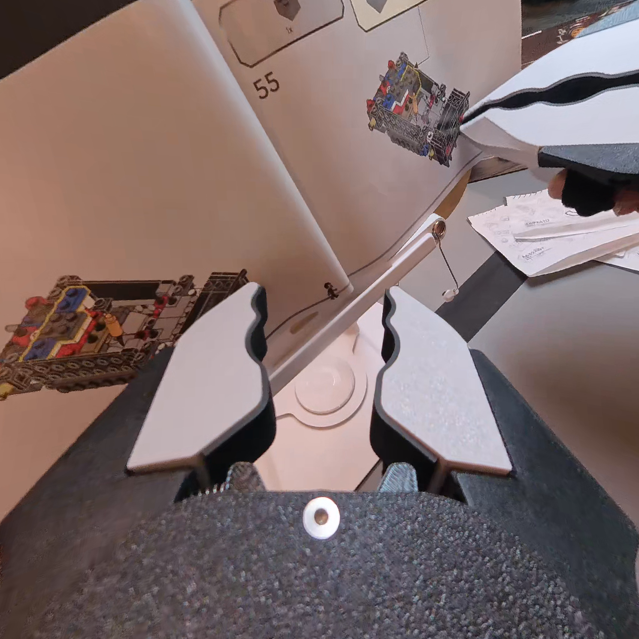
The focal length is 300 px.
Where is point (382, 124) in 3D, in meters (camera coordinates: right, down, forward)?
(0.031, -0.096, 0.144)

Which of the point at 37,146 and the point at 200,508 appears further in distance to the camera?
the point at 37,146

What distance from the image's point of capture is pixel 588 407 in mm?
237

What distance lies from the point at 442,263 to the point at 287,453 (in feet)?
0.91

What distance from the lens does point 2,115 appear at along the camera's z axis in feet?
0.27

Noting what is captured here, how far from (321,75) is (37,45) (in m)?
0.09

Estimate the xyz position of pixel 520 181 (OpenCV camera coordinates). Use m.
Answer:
(0.282, -0.194, 0.408)

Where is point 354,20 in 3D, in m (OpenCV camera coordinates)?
(0.015, -0.126, 0.123)

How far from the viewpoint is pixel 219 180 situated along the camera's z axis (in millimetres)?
99

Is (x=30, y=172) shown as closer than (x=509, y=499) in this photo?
No

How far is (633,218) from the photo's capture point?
0.973ft

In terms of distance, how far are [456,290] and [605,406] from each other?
0.16 meters

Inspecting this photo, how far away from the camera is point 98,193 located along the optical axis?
0.09m

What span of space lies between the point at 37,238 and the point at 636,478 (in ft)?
1.13

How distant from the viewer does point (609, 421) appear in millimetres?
228

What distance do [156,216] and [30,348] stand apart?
55mm

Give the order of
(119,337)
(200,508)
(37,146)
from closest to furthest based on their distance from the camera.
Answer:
(200,508), (37,146), (119,337)

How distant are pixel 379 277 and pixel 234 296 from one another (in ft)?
0.28

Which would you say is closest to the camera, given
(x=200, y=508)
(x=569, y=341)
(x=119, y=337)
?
(x=200, y=508)

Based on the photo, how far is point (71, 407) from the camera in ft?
0.36

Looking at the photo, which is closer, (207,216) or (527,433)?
(527,433)

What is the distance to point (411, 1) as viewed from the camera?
135 millimetres

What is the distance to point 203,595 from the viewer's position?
4.3 cm
